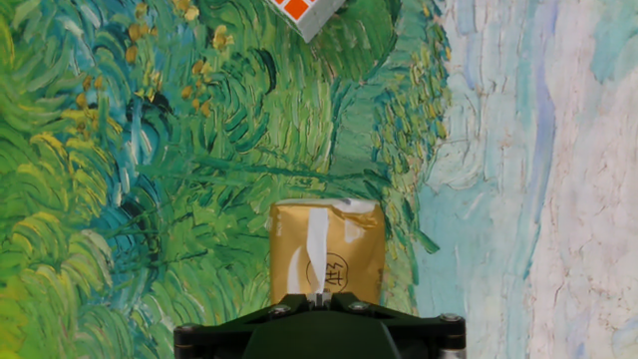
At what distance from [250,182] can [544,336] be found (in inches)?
11.60

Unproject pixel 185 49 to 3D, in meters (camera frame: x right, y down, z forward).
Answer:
(-0.129, -0.128, 0.425)

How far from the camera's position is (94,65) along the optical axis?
43.6cm

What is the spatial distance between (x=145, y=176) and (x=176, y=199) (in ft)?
0.13

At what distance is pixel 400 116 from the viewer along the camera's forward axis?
0.40m

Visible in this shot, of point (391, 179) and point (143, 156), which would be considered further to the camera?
point (143, 156)

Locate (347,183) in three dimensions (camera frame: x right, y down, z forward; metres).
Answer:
(0.022, -0.002, 0.410)

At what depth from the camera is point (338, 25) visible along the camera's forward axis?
1.333 feet

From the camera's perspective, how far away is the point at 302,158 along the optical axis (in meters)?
0.41

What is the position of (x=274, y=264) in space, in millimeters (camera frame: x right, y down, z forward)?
(-40, 65, 372)

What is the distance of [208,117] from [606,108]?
1.147 ft

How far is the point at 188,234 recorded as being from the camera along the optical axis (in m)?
0.43

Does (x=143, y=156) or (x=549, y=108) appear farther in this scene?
(x=143, y=156)

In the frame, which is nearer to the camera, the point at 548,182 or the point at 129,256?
the point at 548,182

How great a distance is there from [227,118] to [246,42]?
72mm

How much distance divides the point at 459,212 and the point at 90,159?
353 millimetres

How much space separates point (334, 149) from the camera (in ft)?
1.33

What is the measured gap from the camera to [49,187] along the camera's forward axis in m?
0.45

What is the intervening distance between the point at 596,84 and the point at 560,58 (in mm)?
37

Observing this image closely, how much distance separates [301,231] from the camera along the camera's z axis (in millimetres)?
355

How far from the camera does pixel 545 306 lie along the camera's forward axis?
39.3cm
